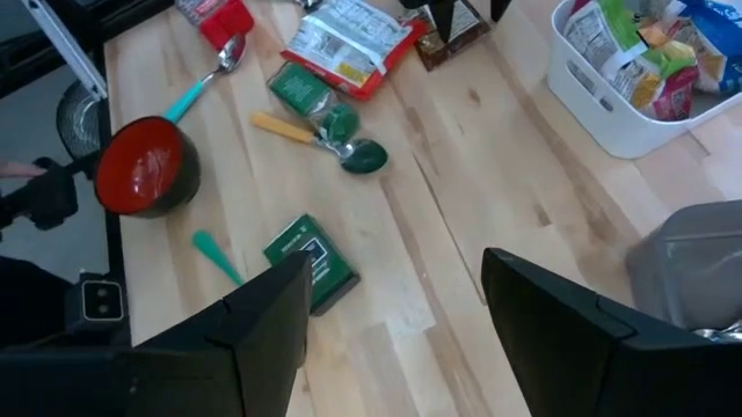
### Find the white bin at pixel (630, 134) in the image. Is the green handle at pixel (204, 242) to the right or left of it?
Left.

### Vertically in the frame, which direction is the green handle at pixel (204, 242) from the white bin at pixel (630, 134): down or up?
Down.

